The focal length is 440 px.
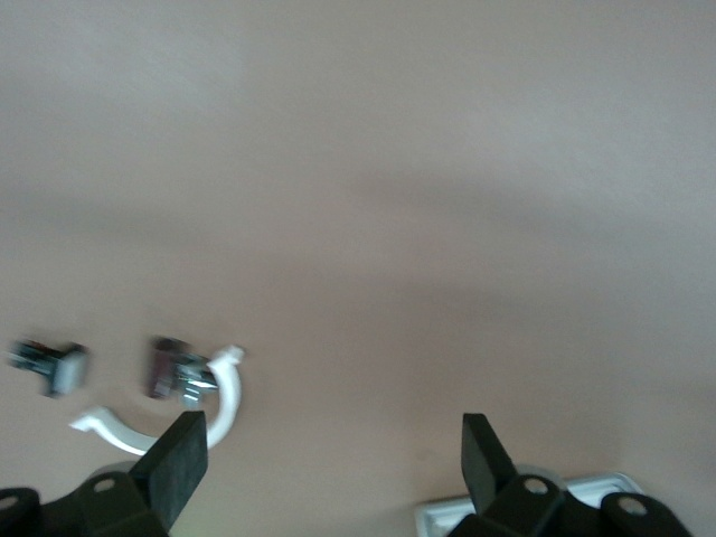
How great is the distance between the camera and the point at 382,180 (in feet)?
1.417

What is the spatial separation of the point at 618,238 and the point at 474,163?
18.8cm

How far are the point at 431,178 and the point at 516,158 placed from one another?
0.089 metres

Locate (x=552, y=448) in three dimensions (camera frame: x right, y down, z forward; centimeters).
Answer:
(24.8, 22.8, 56.1)

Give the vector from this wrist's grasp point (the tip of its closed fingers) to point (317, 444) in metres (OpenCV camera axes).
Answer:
(-0.044, 0.147, 0.364)

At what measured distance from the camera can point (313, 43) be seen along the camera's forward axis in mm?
387

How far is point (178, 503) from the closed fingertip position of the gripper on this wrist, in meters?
0.057

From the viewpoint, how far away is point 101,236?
16.82 inches

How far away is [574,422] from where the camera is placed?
0.551 metres

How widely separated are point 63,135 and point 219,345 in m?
0.250

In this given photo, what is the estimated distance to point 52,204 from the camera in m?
0.414

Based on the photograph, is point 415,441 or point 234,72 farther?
point 415,441

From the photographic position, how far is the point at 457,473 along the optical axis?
0.561 meters

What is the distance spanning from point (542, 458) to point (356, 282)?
35.1 centimetres

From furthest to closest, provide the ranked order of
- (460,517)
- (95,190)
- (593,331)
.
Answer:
(460,517) → (593,331) → (95,190)

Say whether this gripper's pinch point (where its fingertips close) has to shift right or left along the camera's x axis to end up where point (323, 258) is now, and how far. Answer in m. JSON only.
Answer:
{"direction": "left", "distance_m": 0.029}

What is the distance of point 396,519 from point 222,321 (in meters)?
0.359

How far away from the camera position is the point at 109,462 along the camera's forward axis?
20.18 inches

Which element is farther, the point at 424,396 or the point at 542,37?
the point at 424,396

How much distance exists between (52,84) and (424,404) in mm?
498

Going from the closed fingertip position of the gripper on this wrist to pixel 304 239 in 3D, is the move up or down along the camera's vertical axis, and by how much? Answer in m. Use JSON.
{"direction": "up", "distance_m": 0.096}

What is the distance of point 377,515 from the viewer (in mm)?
573

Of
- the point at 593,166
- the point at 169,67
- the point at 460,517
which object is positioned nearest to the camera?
the point at 169,67

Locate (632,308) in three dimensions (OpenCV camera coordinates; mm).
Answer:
(318, 41, 504)

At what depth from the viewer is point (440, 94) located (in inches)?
16.15

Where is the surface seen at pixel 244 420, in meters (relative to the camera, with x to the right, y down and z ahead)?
(-0.138, 0.173, 0.508)
